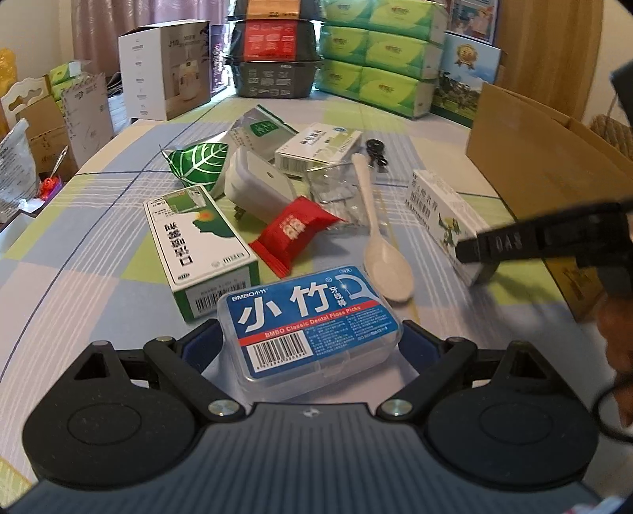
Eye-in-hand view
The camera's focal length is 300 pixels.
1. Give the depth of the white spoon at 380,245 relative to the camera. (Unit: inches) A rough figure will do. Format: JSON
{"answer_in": 9}
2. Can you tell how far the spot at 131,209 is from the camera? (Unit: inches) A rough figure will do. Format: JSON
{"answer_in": 10}
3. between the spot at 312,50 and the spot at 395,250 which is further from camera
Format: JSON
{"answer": "spot at 312,50"}
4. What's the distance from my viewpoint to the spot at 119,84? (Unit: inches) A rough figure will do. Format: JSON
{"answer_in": 41}
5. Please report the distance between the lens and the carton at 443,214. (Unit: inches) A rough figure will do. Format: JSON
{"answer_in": 9}
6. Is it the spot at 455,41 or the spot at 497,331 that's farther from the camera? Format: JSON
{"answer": "spot at 455,41"}
